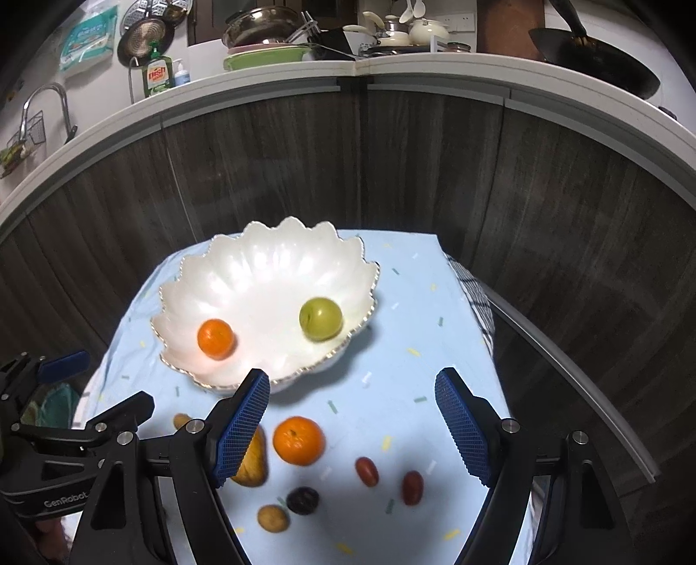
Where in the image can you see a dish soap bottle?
[157, 75]

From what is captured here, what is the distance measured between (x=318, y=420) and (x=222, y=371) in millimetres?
121

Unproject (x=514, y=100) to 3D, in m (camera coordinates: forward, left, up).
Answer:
(0.236, -0.221, 0.267)

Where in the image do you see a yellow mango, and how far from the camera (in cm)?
(255, 465), 19.0 cm

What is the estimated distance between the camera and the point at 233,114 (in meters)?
0.41

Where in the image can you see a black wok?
(596, 61)

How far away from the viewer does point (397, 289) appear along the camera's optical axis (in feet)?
1.22

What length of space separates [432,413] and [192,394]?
0.880 ft

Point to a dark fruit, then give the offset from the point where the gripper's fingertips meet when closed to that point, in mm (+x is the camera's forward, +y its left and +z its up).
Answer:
(302, 500), offset (39, 40, -127)

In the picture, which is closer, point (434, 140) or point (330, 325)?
point (330, 325)

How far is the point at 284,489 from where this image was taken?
0.19 meters

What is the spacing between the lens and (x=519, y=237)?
0.34 meters

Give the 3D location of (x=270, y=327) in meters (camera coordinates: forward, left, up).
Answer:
(0.326, 0.101, -0.038)

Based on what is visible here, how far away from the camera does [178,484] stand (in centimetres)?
4.7

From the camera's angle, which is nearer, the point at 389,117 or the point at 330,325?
the point at 330,325

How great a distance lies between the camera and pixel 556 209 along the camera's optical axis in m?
0.26

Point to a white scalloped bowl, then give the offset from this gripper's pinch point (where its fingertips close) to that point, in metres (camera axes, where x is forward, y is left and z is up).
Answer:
[244, 270], offset (0.261, 0.166, 0.079)

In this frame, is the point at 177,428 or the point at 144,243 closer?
the point at 177,428

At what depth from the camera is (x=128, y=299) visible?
496mm

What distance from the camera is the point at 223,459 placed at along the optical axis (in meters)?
0.07

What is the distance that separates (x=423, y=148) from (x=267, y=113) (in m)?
0.33

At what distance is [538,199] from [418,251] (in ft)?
0.70

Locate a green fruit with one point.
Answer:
(321, 318)
